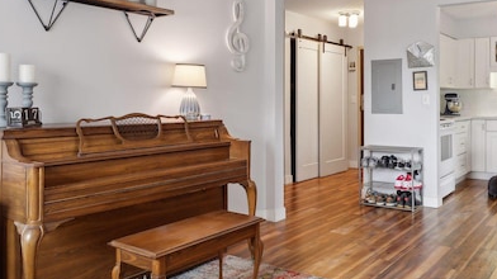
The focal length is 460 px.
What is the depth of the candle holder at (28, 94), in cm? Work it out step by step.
Opposite edges: (27, 82), (27, 107)
Physical size ≈ 14.2 cm
Apparent size = 107 − 82 = 25 px
Distance from the camera = focal length × physical size ÷ apparent size = 460 × 14.2 ÷ 25 = 261.3 cm
